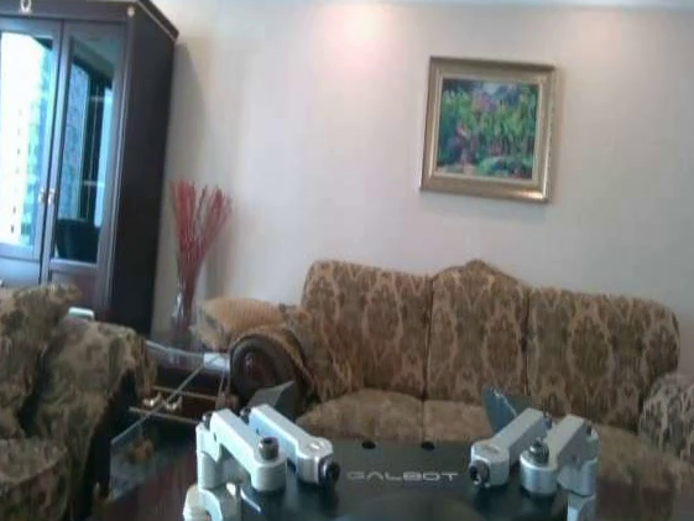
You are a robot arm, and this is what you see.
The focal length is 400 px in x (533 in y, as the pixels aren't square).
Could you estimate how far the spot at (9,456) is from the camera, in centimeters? 106.0
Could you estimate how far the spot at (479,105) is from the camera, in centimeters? 248.3
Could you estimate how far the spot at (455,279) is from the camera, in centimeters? 224.5
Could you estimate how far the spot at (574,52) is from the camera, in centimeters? 239.6
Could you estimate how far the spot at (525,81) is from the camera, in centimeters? 242.9
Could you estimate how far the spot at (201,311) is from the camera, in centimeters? 231.8
